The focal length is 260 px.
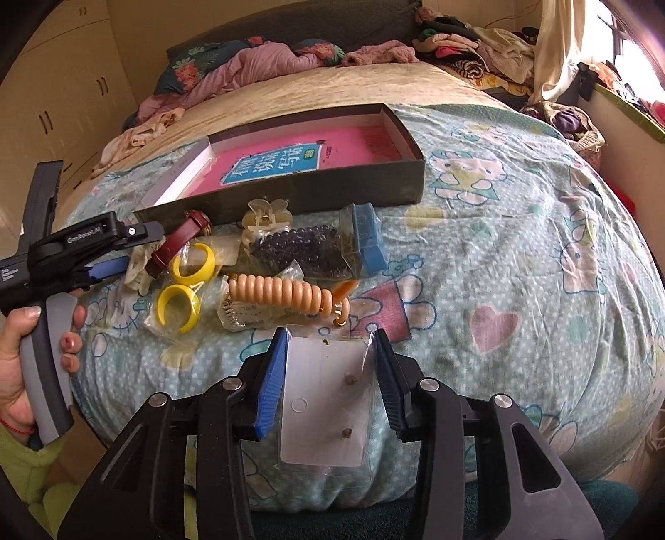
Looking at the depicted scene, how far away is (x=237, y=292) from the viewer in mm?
143

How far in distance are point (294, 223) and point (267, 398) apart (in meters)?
0.166

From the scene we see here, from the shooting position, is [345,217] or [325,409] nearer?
[325,409]

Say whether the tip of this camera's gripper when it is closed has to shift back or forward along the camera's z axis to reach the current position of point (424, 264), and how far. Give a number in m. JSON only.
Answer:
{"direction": "forward", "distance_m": 0.036}

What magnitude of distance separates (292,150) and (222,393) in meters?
0.308

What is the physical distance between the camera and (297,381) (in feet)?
0.350

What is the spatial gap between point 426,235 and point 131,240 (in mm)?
234

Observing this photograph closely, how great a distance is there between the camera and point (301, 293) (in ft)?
0.481

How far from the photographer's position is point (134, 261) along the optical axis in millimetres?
190

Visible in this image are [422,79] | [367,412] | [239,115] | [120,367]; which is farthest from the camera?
[422,79]

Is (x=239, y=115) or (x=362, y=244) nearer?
(x=362, y=244)

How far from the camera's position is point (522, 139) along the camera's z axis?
0.286 meters

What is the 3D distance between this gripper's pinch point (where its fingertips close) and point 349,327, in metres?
0.023

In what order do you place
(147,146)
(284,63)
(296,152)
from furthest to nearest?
1. (284,63)
2. (147,146)
3. (296,152)

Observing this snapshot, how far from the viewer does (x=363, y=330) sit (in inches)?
5.62

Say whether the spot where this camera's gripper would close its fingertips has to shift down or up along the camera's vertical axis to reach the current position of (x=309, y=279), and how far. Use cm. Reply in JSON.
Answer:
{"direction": "up", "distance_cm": 3.2}

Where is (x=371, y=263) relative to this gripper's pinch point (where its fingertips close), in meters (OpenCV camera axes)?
(0.026, -0.042, 0.036)

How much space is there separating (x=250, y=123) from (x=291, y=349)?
38.0 cm

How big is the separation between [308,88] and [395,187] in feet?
2.322

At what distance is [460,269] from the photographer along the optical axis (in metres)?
0.153

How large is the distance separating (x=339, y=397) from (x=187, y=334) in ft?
0.405

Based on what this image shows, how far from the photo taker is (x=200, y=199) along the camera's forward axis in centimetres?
20.2

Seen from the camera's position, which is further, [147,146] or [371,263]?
[147,146]

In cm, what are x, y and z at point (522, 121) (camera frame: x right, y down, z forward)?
(36.2, -28.6, 31.3)

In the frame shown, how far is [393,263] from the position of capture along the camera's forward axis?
176mm

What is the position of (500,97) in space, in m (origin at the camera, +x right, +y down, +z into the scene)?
(1.024, -1.055, 1.004)

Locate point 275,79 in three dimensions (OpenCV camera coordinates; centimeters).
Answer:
(-28.4, -100.5, 103.0)
